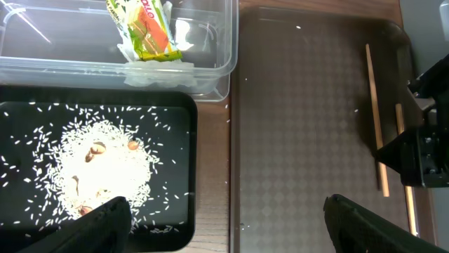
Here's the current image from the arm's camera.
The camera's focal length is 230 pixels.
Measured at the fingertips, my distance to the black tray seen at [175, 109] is 0.242 meters.
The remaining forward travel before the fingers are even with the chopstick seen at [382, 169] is 0.209 meters.
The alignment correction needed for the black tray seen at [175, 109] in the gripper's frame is 0.071 meters to the left and 0.047 meters down.
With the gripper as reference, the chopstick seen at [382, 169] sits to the right.
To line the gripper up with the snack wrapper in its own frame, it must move 0.073 meters up.
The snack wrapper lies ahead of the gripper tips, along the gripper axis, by 0.209 meters.
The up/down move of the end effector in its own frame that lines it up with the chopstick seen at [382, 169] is 0.136 meters down.
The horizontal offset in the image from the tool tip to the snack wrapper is 0.098 meters to the left.
